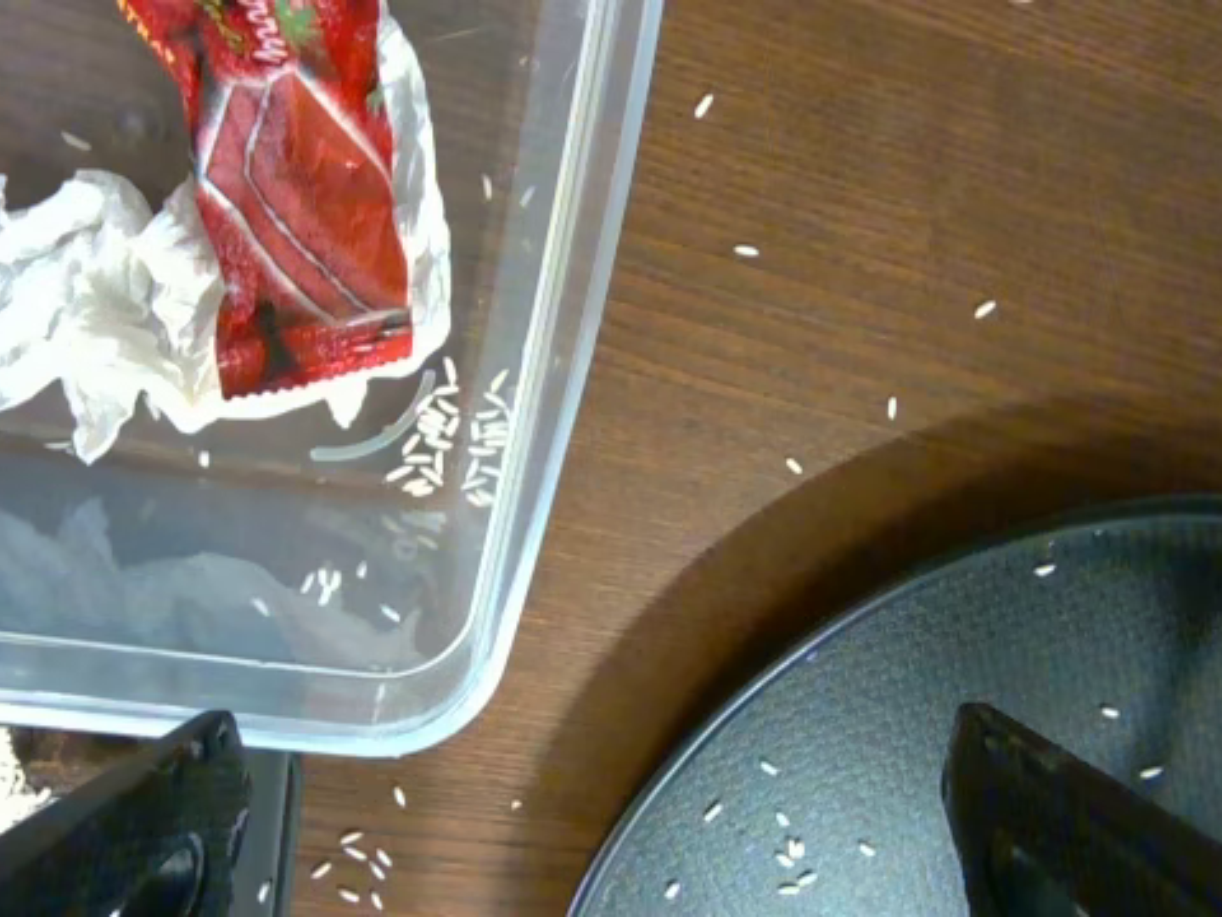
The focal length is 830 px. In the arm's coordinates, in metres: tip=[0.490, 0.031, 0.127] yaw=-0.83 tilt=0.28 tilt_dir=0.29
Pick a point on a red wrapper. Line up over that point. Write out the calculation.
Red wrapper: pixel (271, 59)
Where the gripper would land: (538, 483)
Gap right in the image ≈ -0.057 m
Gap up in the image ≈ 0.099 m
Image right, in the arm's axes = (cos(yaw), sin(yaw)) = (cos(-0.83), sin(-0.83)) = (0.675, -0.738)
Image up, in the arm's axes = (-sin(yaw), cos(yaw)) = (0.738, 0.675)
Move = gap right × image right + gap up × image up = -0.057 × (0.675, -0.738) + 0.099 × (0.738, 0.675) = (0.035, 0.109) m
Goal = tip + move = (0.490, 0.031) + (0.035, 0.109) = (0.525, 0.140) m
Distance to move = √(0.035² + 0.109²) = 0.114 m
Lined up before the move (within 0.02 m)? 0.114 ≥ 0.02, so no
